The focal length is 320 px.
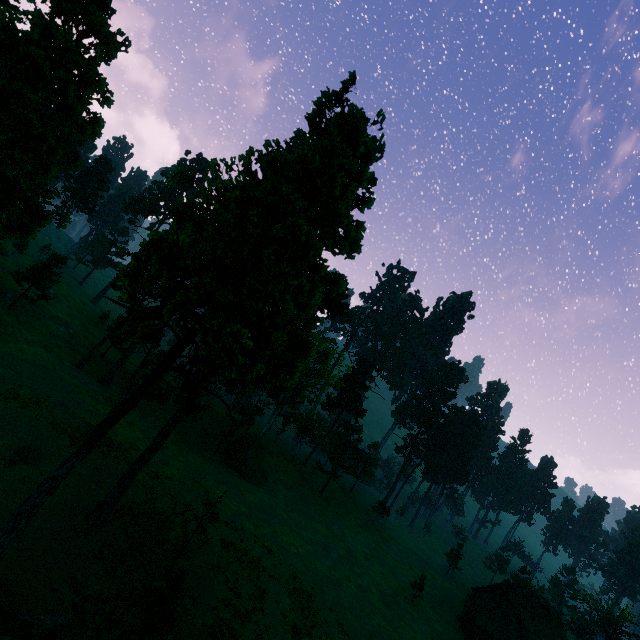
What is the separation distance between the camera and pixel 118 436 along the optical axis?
111 feet

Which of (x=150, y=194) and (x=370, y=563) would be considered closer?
(x=370, y=563)

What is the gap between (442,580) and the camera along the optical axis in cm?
5506

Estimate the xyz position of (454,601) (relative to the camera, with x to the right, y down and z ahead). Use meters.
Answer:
(21.34, 44.67, 50.78)

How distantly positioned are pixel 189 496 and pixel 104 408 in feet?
47.7

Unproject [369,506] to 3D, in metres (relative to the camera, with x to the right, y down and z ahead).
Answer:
(10.25, 38.61, 66.25)

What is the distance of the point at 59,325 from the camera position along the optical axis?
46688 millimetres

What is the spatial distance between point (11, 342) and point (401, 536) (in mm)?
71554

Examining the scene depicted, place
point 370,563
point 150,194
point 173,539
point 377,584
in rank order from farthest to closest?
1. point 150,194
2. point 370,563
3. point 377,584
4. point 173,539

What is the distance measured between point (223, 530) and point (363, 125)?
35174mm

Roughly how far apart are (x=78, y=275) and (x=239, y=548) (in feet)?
257

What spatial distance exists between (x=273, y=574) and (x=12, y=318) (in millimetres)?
40310

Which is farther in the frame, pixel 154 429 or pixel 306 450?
pixel 306 450

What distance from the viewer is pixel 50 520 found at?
19922 mm

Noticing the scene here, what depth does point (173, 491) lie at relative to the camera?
31.3 m

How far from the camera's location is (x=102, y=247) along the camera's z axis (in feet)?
237

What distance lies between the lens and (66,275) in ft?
233

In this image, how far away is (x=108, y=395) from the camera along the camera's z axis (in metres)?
40.5

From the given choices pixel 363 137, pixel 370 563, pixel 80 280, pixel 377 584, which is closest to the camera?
pixel 363 137

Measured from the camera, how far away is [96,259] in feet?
228

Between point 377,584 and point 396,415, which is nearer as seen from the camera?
point 377,584

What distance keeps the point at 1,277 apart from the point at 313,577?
52.8 m

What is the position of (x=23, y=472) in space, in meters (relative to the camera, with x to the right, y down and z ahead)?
(-19.95, 10.26, 21.53)
